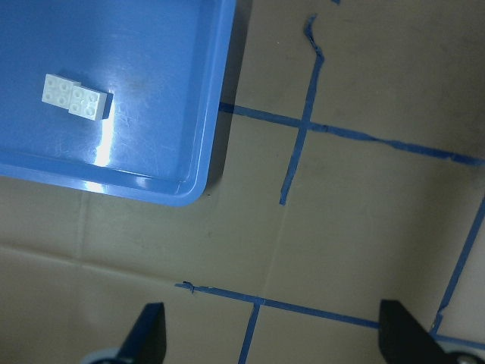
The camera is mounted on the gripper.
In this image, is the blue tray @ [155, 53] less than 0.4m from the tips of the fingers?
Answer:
yes
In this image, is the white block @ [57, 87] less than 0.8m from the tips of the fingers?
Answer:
yes
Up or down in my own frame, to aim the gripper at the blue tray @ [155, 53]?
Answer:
up
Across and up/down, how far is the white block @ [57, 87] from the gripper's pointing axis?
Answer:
0.223m left, then 0.137m up
